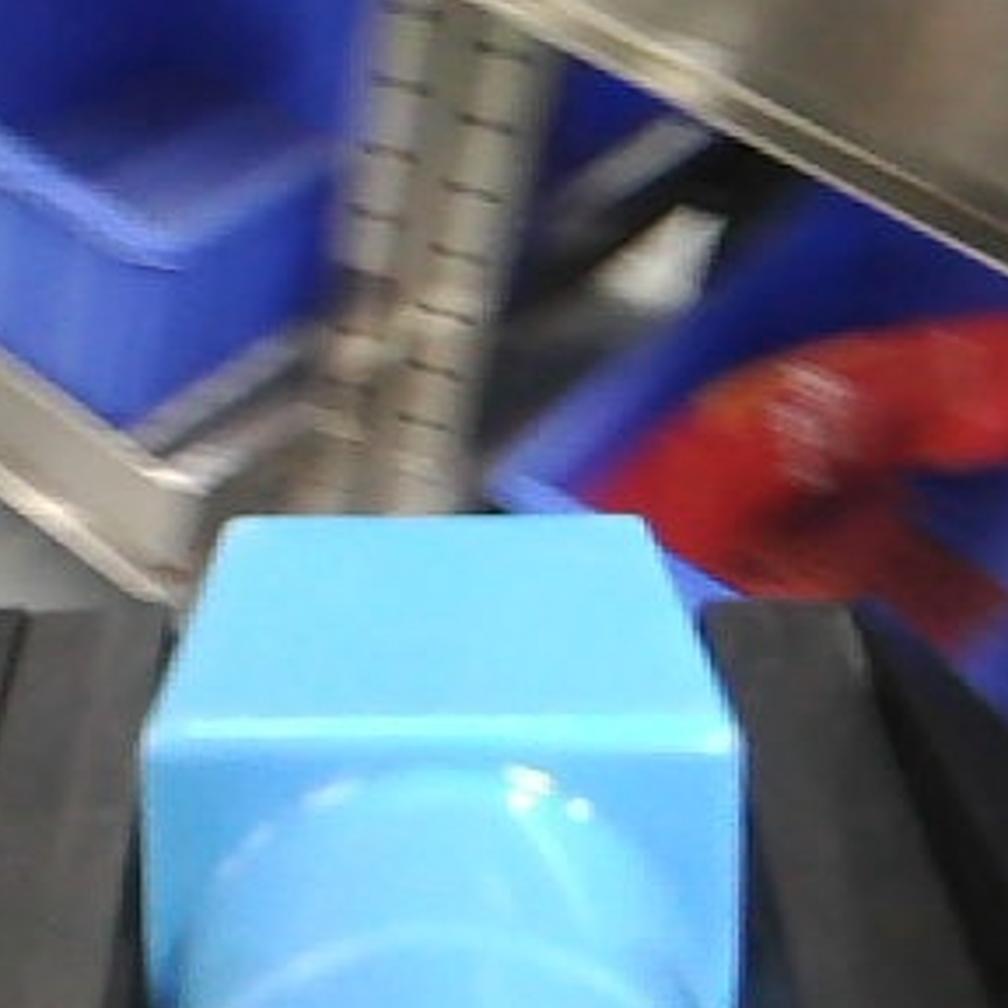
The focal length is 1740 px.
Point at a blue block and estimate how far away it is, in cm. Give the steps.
Position in the image: (446, 775)
Endpoints: (145, 840), (740, 840)
Size in pixels = 740 - 145 = 595 px
Real size ≈ 3.3 cm
Distance = focal length × real size / size in pixels = 1740 × 3.3 / 595 = 9.7 cm
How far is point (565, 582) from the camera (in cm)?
11.3
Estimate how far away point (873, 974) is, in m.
0.09
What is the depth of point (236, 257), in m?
1.15
